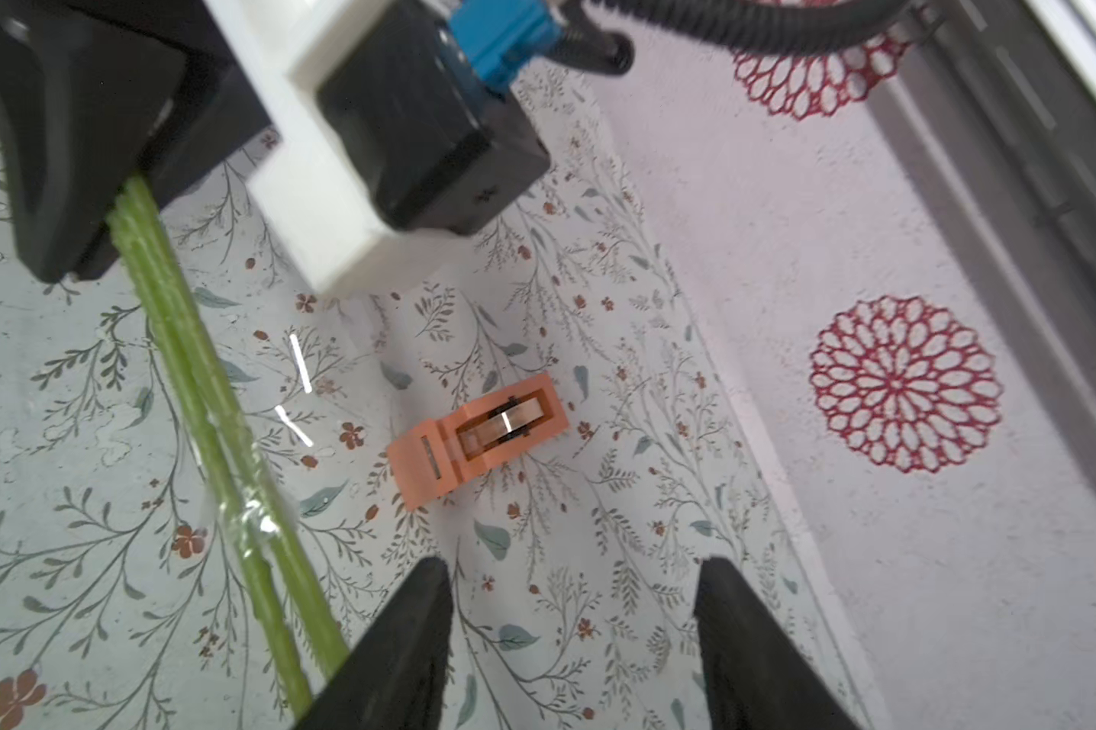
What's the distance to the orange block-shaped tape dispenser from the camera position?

Approx. 0.353 meters

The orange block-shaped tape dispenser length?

Approx. 0.124 meters

